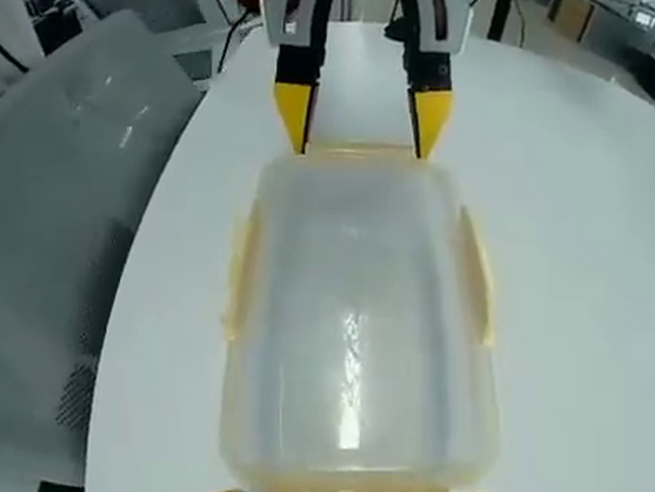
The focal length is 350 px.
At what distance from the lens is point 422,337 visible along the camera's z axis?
0.20m

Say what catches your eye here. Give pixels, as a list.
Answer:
- grey chair [14, 234]

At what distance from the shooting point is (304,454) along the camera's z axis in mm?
166

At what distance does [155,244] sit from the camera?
0.26 meters

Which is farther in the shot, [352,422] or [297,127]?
[297,127]

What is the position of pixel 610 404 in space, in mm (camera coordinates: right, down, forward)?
(205, 101, 172)

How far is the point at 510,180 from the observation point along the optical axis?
296 mm

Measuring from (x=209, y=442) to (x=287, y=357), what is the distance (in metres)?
0.07

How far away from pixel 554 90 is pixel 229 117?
1.543 ft

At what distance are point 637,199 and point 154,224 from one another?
51.5cm

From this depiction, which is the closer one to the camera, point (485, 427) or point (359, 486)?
point (359, 486)

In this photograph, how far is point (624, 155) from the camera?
352 millimetres

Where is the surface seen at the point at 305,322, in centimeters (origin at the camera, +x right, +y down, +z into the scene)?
(-1.3, 4.7, 21.1)

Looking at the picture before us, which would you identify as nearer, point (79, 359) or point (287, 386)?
point (287, 386)

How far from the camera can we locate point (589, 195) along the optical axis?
29.3cm

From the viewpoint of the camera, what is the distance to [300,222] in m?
0.26

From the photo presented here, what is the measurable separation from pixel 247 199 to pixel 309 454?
7.86 inches

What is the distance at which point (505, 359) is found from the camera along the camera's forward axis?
0.650 feet
